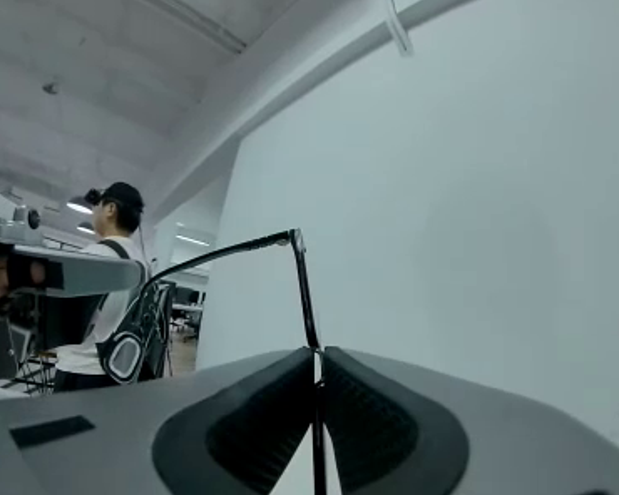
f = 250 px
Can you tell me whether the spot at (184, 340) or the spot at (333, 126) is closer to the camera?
spot at (333, 126)
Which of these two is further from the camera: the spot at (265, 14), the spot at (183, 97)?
spot at (183, 97)
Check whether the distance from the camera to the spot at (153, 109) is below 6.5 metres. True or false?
True
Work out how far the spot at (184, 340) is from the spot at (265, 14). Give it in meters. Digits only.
5.24
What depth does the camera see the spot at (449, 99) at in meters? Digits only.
0.50
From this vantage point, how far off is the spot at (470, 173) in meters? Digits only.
0.44
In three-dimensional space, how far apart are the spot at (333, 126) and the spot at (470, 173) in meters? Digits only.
0.50
